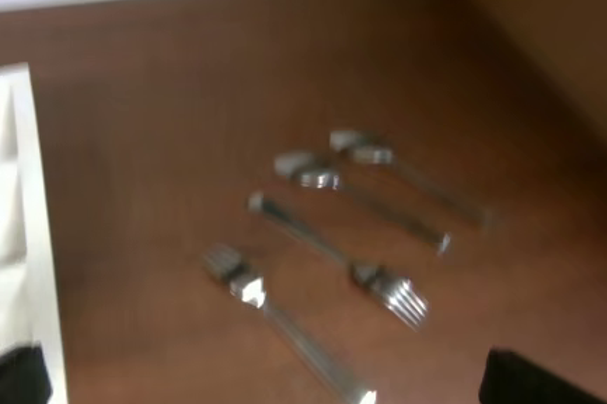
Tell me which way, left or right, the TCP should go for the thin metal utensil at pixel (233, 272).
left

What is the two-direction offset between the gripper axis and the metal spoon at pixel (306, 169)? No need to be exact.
right: 5 cm and down: 9 cm

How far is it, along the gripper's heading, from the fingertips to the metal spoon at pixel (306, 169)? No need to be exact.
37 cm

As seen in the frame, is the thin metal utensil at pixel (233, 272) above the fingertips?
yes

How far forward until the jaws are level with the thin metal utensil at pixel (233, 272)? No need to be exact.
27 cm

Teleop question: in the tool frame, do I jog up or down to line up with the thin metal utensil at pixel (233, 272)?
down

